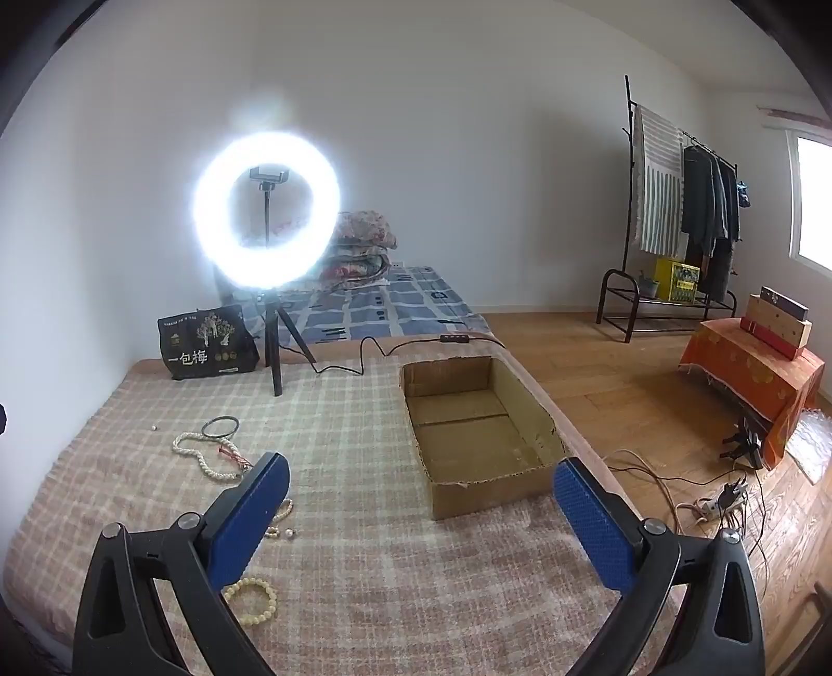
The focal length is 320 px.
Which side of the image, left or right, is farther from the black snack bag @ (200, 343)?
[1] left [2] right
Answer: [2]
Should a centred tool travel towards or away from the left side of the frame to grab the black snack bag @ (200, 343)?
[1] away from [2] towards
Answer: [2]
